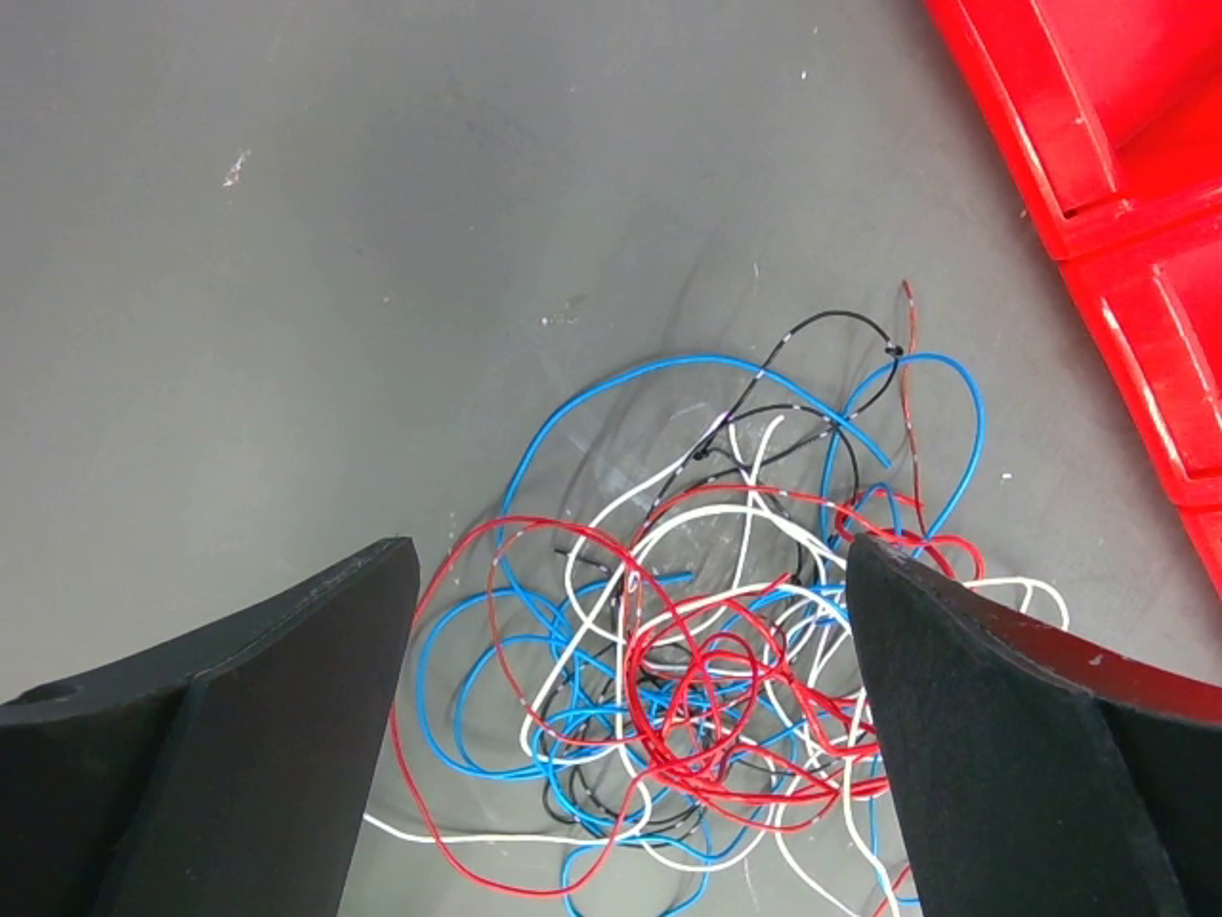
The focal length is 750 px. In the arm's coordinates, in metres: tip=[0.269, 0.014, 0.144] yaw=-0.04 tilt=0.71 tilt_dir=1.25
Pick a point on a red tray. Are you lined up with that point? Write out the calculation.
Red tray: at (1148, 138)
Spot straight below the gripper: (548, 447)
Offset right in the image ≈ 0.234 m
Offset up in the image ≈ 0.113 m
Image right, in the arm's axes = (cos(yaw), sin(yaw)) = (cos(-0.04), sin(-0.04)) = (0.999, -0.040)
Image up, in the arm's axes = (-sin(yaw), cos(yaw)) = (0.040, 0.999)
Move = offset right × image right + offset up × image up = 0.234 × (0.999, -0.040) + 0.113 × (0.040, 0.999) = (0.238, 0.104) m
Target = tip + move = (0.269, 0.014) + (0.238, 0.104) = (0.507, 0.118) m
Length of the move = √(0.238² + 0.104²) = 0.260 m
Lined up (within 0.02 m)? 0.260 ≥ 0.02, so no
